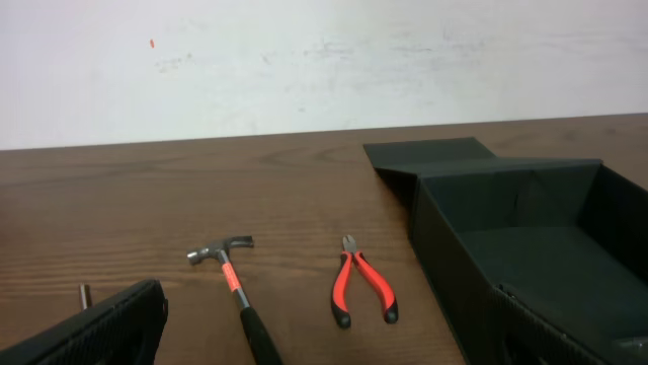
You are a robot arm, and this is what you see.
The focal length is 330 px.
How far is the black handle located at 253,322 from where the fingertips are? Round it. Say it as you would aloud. Twenty centimetres
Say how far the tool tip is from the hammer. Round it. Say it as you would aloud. Twenty-eight centimetres
